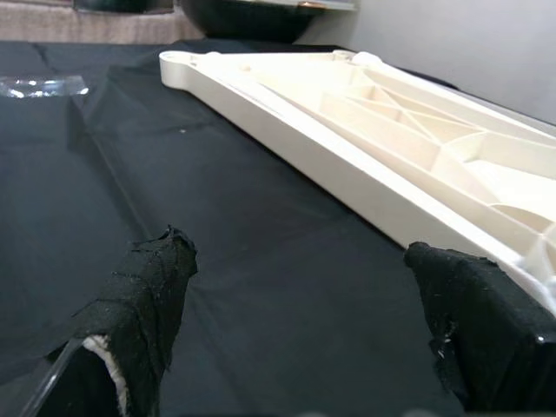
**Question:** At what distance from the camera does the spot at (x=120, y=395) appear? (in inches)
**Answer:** I'd say 2.5 in.

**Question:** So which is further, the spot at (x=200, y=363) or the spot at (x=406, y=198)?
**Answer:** Probably the spot at (x=406, y=198).

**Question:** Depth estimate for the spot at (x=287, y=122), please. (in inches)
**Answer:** Maybe 12.5 in.

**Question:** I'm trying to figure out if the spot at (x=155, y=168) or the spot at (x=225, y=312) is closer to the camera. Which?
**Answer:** Should be the spot at (x=225, y=312).

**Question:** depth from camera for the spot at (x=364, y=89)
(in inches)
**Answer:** 19.0 in from the camera.

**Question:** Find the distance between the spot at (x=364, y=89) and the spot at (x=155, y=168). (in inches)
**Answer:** The distance is about 12.4 in.

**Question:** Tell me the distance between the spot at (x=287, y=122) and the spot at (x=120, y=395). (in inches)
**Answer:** Looks like 11.0 in.

